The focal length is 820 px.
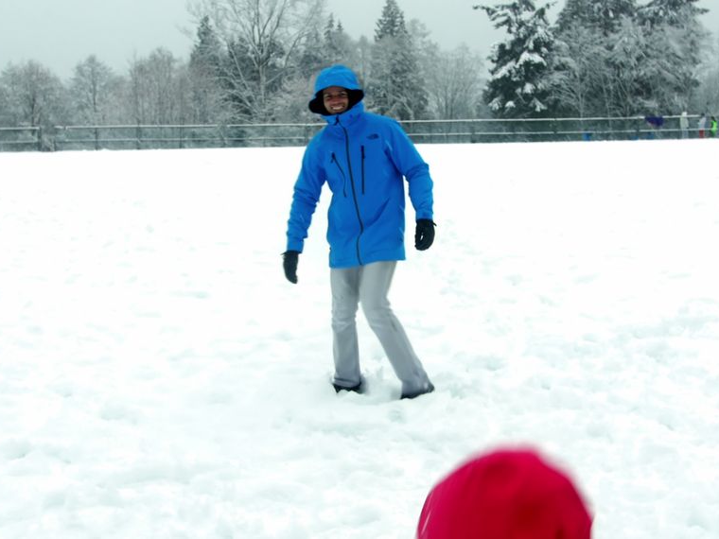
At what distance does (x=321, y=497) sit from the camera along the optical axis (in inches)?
140

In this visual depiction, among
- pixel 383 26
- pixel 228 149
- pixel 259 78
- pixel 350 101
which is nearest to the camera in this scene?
pixel 350 101

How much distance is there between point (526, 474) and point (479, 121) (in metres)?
32.6

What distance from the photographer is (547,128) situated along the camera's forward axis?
106 feet

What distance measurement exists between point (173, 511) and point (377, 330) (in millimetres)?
1521

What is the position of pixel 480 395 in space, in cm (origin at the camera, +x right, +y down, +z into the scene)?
(70, 73, 471)

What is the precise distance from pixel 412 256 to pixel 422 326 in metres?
2.39

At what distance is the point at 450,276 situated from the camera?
7856 mm

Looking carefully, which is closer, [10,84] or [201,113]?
[201,113]

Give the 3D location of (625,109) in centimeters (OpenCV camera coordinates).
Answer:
(1587, -956, 4793)

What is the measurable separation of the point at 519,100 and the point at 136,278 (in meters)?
41.6

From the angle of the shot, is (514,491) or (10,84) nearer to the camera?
(514,491)

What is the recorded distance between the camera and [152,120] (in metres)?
57.3

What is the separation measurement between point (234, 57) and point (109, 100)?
101 ft

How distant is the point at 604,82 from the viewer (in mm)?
48525

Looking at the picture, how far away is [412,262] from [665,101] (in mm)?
44000

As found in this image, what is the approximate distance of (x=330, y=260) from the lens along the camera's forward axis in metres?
4.49

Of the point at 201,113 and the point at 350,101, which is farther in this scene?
the point at 201,113

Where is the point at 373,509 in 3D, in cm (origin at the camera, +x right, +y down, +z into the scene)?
(6, 100, 341)

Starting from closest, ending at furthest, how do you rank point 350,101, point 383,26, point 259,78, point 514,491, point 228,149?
point 514,491
point 350,101
point 228,149
point 259,78
point 383,26

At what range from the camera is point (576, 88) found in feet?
160

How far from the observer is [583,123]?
31753 millimetres

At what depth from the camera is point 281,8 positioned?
41.5m
